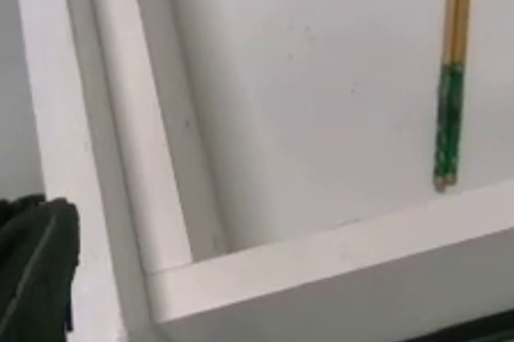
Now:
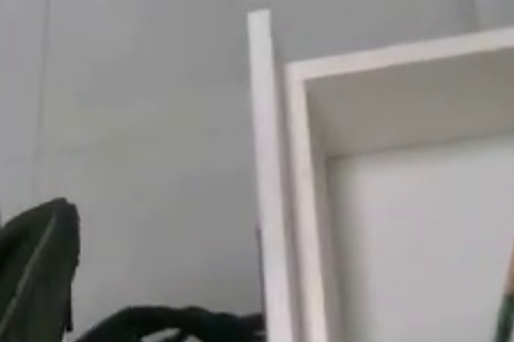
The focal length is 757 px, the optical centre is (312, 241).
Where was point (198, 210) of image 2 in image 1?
[23, 122]
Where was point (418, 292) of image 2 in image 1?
[313, 82]
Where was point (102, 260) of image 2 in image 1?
out of view
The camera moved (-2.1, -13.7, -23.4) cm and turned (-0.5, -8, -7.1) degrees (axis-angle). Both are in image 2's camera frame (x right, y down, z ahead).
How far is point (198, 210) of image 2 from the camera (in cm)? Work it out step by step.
In image 1: (23, 122)
Lens distortion: small
Without the rotation = (23, 122) rotated by (0.5, 8, 7.1) degrees = (154, 93)
Shift in y = 93 − 210 = -117 px
Pixels from centre = 93 − 241 = -148 px
Depth = (focal length × move down − pixels from centre × move ahead) ÷ shift = (757 × (-13.7) − (-148) × (-23.4)) ÷ (-117) = (-10370.9 − 3463.2) ÷ (-117) = -13834.1 ÷ (-117) = 118.2 cm
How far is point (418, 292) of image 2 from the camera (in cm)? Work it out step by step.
In image 1: (313, 82)
Lens distortion: small
Without the rotation = (313, 82) rotated by (0.5, 8, 7.1) degrees = (440, 81)
Shift in y = 81 − 292 = -211 px
Pixels from centre = 81 − 241 = -160 px
Depth = (focal length × move down − pixels from centre × move ahead) ÷ shift = (757 × (-13.7) − (-160) × (-23.4)) ÷ (-211) = (-10370.9 − 3744) ÷ (-211) = -14114.9 ÷ (-211) = 66.9 cm
